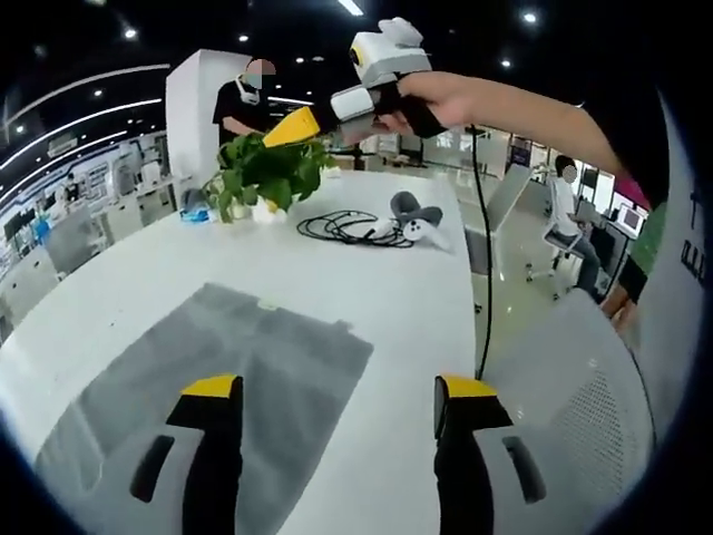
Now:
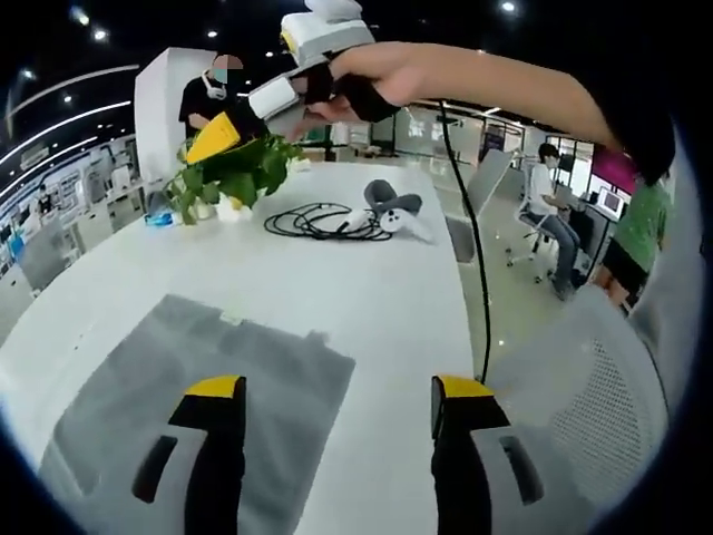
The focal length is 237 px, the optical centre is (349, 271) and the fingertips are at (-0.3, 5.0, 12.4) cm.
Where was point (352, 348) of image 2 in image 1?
[372, 335]
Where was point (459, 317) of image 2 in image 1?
[467, 321]
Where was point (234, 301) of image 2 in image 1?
[270, 292]
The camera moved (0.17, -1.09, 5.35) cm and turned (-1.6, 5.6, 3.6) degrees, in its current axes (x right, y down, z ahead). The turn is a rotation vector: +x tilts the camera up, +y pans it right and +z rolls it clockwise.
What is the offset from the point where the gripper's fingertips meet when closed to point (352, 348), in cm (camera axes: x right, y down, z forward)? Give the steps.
Same point in image 1: (372, 335)
Lens distortion: small
Corrected for the turn = (372, 335) rotated by (1.6, -5.6, -3.6) degrees = (352, 327)
Parallax in y = 327 − 348 = -21 px
Pixels from centre = 327 − 271 = 56 px
Depth = (focal length × move down − pixels from centre × move ahead) ÷ parallax = (237 × (-1.09) − 56 × 5.35) ÷ (-21) = (-258.33 − 299.6) ÷ (-21) = -557.93 ÷ (-21) = 26.6 cm
Right of the camera ≈ 0.4 cm
Down from the camera ≈ 8.9 cm
From the fingertips = (right, down, depth) − fingertips = (0.4, 8.9, 26.6) − (-0.3, 5.0, 12.4) = (0.7, 3.9, 14.2) cm
Between the fingers? no
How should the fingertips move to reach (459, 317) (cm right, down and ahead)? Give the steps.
Same point in image 1: (467, 321)
Lens distortion: too large to triangulate
Depth by eye ≈ 31.8 cm
Right of the camera ≈ 16.2 cm
Down from the camera ≈ 6.7 cm
From the fingertips = (right, down, depth) − fingertips = (16.2, 6.7, 31.8) − (-0.3, 5.0, 12.4) = (16.5, 1.7, 19.4) cm
Between the fingers? no
